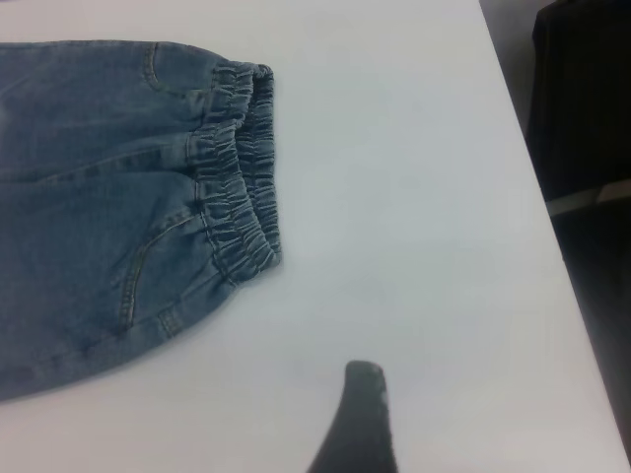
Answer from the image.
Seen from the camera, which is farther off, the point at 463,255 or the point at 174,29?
The point at 174,29
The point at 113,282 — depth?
Roughly 46.5 cm
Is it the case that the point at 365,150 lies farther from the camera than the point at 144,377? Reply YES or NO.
YES
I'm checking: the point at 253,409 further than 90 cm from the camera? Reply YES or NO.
NO
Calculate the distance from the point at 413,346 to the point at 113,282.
Roughly 23.3 cm
